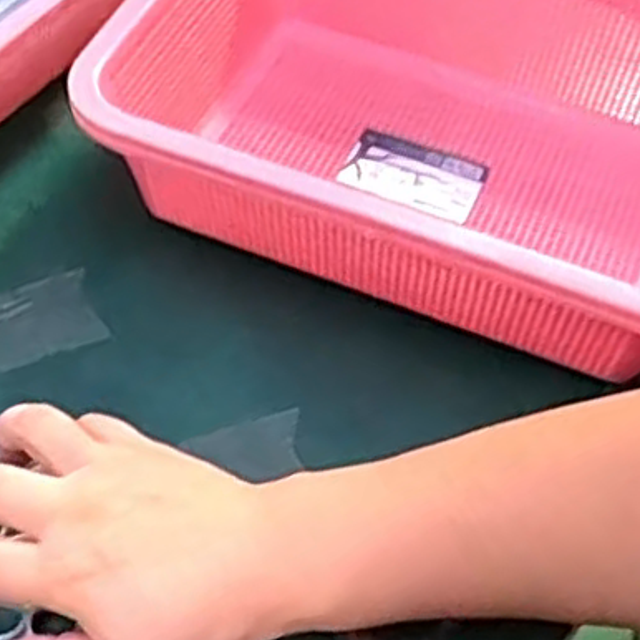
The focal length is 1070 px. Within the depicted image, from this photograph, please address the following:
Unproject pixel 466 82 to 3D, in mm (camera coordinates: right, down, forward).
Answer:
(82, -135, 629)

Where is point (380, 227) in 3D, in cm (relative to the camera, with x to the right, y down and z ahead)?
(2.3, -3.6, 43.1)

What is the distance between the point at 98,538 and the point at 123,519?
0.42 inches

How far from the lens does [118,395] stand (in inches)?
18.57

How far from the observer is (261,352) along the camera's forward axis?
484mm

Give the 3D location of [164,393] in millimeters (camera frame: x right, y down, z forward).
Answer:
(-69, 33, 474)

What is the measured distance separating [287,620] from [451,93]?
0.349 meters

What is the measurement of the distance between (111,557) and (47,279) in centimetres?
18.2

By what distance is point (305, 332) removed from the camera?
1.614ft

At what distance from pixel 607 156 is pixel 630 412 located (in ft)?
0.819

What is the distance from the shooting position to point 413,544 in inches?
14.34

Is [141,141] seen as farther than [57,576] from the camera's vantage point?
Yes

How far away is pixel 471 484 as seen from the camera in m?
0.361

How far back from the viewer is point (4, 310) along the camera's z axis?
0.490 metres

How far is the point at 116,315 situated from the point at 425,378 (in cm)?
14.5

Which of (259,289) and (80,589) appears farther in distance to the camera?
(259,289)

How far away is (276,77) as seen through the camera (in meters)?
0.595

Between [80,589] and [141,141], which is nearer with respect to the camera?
[80,589]

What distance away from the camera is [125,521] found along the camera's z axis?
1.204 feet

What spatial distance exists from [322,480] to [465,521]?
57 millimetres

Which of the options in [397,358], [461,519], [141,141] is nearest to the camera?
[461,519]

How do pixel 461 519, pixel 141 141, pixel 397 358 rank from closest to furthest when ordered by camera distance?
pixel 461 519, pixel 141 141, pixel 397 358

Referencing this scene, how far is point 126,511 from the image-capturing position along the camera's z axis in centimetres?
36.8
